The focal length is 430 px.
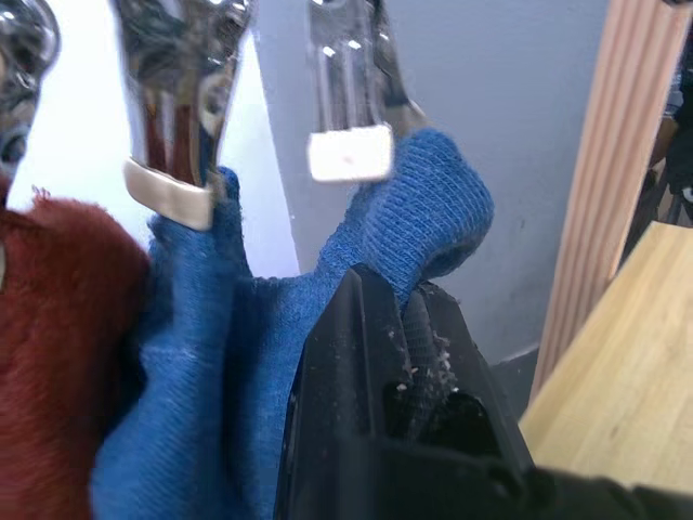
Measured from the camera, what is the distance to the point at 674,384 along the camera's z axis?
20.6cm

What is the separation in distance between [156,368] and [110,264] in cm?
2.5

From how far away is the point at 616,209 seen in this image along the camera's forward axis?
31.8 cm

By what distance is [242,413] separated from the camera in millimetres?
96

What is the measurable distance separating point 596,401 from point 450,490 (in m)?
0.208

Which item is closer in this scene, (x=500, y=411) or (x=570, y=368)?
(x=500, y=411)

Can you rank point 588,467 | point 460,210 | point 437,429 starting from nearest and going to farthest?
point 437,429 → point 460,210 → point 588,467

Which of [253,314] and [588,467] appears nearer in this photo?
[253,314]

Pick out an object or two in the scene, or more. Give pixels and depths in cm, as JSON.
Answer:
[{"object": "blue sock", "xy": [180, 358], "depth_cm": 8.5}]

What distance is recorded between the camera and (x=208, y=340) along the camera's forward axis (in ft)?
0.291

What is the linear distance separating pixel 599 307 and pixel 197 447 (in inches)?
10.15

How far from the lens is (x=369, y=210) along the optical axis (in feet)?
0.302

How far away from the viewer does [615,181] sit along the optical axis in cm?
30.8

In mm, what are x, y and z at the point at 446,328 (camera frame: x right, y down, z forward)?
(17, 12, 74)

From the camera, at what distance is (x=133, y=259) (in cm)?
9.5

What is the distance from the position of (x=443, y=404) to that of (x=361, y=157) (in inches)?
2.18

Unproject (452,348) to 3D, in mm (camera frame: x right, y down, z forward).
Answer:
(17, 15, 70)

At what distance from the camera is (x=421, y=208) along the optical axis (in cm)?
8.5
